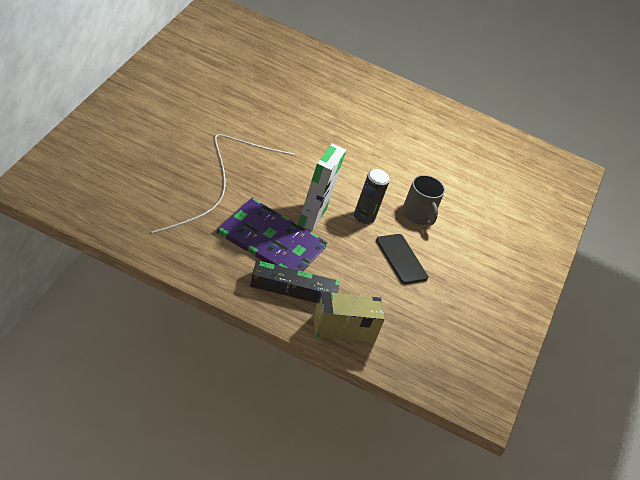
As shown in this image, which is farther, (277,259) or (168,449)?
(168,449)

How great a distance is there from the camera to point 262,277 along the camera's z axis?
2410 mm

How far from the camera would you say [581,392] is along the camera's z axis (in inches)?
130.30

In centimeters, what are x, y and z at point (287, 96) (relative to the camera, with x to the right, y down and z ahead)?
(-8.5, -37.5, 295.4)

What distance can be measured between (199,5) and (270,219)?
2.851 ft

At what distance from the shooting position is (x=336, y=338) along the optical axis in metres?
2.384

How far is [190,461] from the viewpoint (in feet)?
9.242

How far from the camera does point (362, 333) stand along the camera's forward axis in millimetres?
2380

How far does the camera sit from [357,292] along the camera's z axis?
2.500m

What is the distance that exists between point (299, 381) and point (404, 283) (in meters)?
0.654

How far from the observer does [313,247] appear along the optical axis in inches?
100.33

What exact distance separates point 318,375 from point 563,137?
1.628 meters

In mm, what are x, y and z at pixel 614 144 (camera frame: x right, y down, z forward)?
(1115, -362, 4276)

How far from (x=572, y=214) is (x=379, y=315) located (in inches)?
30.52

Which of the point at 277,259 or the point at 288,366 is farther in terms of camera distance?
the point at 288,366

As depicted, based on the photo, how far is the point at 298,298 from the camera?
2442mm

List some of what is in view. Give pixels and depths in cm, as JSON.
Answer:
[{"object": "box", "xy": [291, 282], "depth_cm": 241.9}]

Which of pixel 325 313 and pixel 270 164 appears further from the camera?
pixel 270 164
